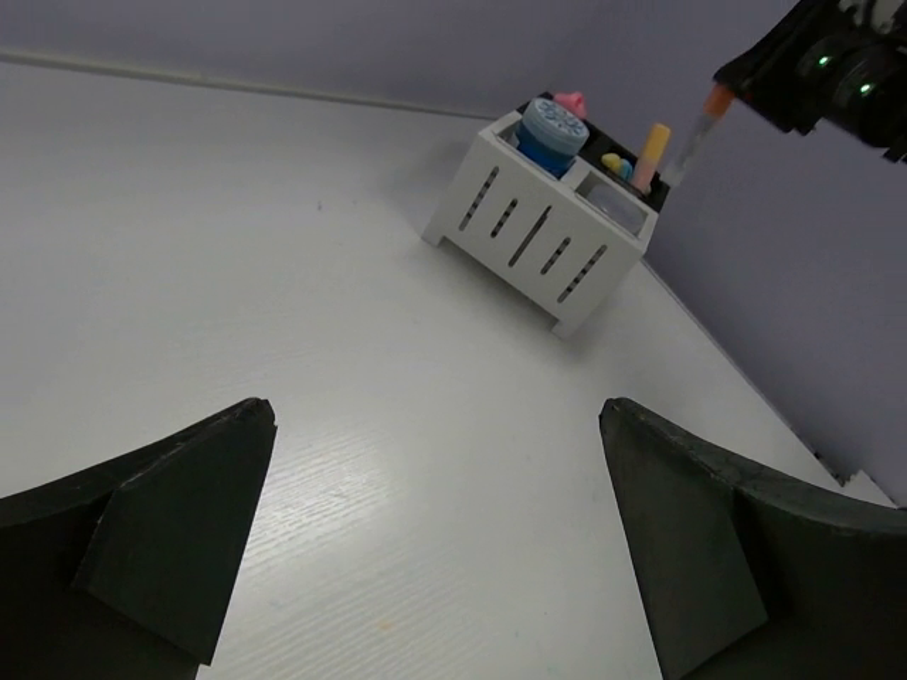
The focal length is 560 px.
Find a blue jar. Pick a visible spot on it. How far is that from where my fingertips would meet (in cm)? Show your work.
Where the fingertips would meet: at (435, 408), depth ≈ 14.9 cm
Blue jar: at (553, 135), depth ≈ 50.0 cm
Forward = object depth - fingertip depth = 50.0 - 14.9 = 35.1 cm
Right of the fingertips ≈ 9.3 cm
Down from the fingertips ≈ -20.9 cm
Total distance = √(forward² + right² + down²) = √(35.1² + 9.3² + (-20.9)²) = 41.9 cm
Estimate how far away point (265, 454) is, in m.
0.147
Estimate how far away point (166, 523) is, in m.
0.098
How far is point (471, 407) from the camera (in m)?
0.465
